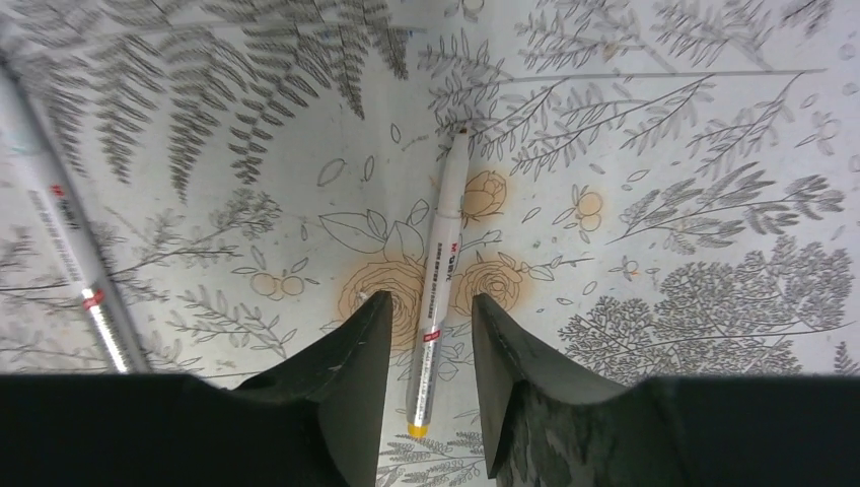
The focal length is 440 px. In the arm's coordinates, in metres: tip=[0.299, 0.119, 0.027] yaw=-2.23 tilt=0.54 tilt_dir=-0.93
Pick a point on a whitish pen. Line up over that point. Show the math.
Whitish pen: at (443, 246)
Spot straight below the gripper: (425, 281)
Offset right in the image ≈ 0.007 m
Offset up in the image ≈ 0.013 m
Image right, in the arm's axes = (cos(yaw), sin(yaw)) = (cos(-2.23), sin(-2.23)) = (-0.612, -0.790)
Image up, in the arm's axes = (-sin(yaw), cos(yaw)) = (0.790, -0.612)
Move = offset right · image right + offset up · image up = 0.007 · (-0.612, -0.790) + 0.013 · (0.790, -0.612) = (0.006, -0.013) m
New position = tip + move = (0.299, 0.119) + (0.006, -0.013) = (0.305, 0.106) m
Distance to move = √(0.006² + (-0.013)²) = 0.014 m
Already lined up (within 0.02 m)? 0.014 < 0.02, so yes
